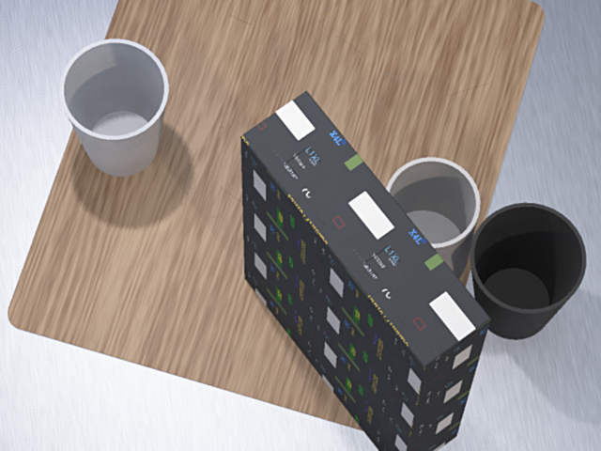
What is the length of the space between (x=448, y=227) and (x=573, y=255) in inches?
5.04

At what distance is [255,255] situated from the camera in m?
1.798

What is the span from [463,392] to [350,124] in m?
0.300

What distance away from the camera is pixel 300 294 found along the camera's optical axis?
1.748m

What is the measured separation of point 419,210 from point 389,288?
0.338 meters

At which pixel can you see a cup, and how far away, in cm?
[525,267], 188.7 cm

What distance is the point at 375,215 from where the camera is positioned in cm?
158.9

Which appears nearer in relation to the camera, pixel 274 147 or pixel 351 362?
pixel 274 147

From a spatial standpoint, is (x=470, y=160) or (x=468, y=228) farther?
(x=470, y=160)

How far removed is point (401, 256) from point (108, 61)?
37.6cm

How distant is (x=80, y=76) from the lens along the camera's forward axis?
1852 mm

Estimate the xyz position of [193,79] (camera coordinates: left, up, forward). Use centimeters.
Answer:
(8.4, 11.5, 194.3)

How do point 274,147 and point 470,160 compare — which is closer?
point 274,147

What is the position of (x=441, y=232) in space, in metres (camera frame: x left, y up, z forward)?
(-0.109, -0.005, 1.899)

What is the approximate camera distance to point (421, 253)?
1581mm

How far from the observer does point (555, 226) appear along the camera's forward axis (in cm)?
181.1

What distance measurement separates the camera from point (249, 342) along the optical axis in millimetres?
1873

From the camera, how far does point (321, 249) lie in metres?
1.604
